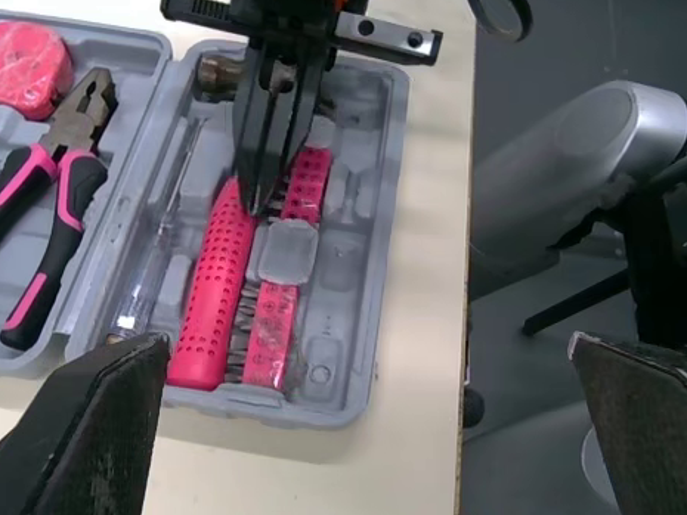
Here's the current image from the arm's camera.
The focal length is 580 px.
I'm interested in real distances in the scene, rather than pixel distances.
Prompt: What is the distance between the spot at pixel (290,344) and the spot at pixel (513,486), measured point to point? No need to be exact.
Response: 19 cm

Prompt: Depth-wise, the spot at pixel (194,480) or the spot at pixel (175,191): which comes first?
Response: The spot at pixel (194,480)

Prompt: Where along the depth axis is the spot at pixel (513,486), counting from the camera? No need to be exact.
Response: 34 cm

